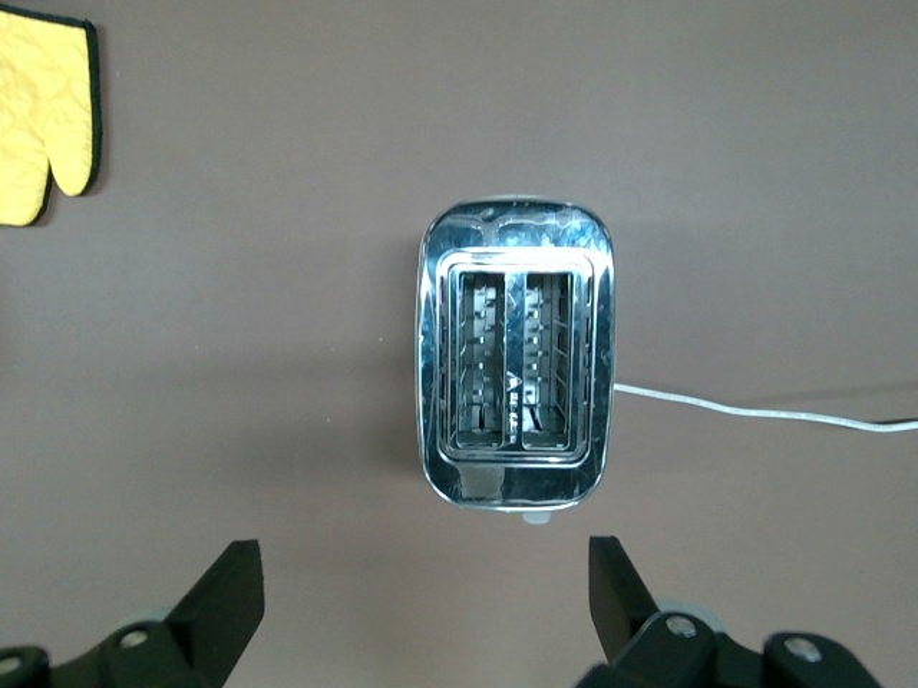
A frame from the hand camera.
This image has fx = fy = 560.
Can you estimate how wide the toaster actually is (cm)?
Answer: 15.3 centimetres
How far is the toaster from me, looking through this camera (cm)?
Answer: 43.0 centimetres
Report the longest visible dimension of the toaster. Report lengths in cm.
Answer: 24.5 centimetres
